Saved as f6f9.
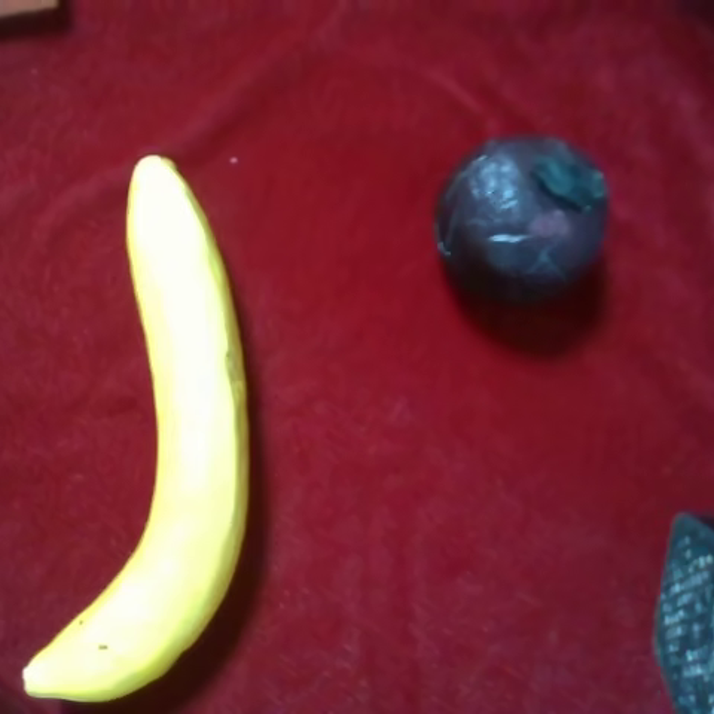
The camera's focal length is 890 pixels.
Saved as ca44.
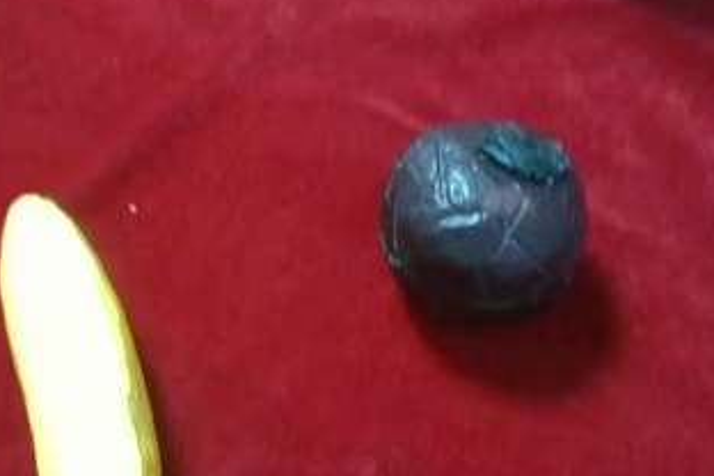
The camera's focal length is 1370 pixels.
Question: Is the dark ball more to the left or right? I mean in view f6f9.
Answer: right

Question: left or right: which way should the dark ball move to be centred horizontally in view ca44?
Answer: left

